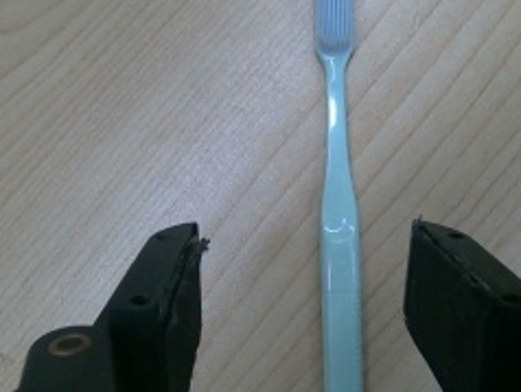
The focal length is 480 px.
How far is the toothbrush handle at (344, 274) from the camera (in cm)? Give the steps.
Physical span ≈ 1.2 cm
Edges: (323, 275), (361, 274)
Apparent span = √((361 − 323)² + (275 − 274)²) = 38 px
Depth = focal length × physical span / apparent span = 480 × 1.2 / 38 = 15.2 cm
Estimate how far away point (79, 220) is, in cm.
16.7
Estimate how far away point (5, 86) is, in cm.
16.6
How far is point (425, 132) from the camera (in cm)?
15.1
